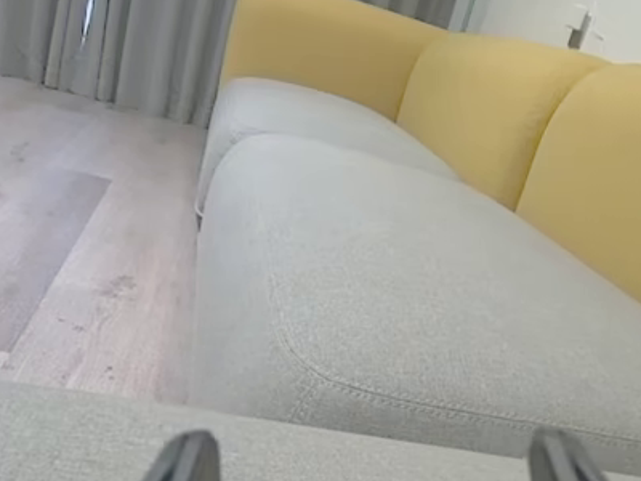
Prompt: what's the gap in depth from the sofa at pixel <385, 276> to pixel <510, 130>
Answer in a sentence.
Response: Subtracting the depth of the sofa at pixel <385, 276> from that of pixel <510, 130> gives 1.037 meters.

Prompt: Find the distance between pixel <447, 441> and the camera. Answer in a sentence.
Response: In camera coordinates, pixel <447, 441> has a depth of 0.567 meters.

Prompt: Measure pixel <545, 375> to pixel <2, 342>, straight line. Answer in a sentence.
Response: The segment joining pixel <545, 375> and pixel <2, 342> has a length of 0.877 meters.

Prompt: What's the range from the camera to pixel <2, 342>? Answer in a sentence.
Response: The camera's distance to pixel <2, 342> comes out to 1.202 meters.

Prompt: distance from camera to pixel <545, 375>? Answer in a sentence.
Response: The camera's distance to pixel <545, 375> comes out to 0.634 meters.

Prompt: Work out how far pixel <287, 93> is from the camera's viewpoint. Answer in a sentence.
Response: From the lens, pixel <287, 93> is about 2.282 meters away.

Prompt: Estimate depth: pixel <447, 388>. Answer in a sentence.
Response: Along the camera's viewing axis, pixel <447, 388> is 0.585 meters out.

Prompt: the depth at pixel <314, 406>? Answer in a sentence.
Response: Pixel <314, 406> sits 0.562 meters from the camera.

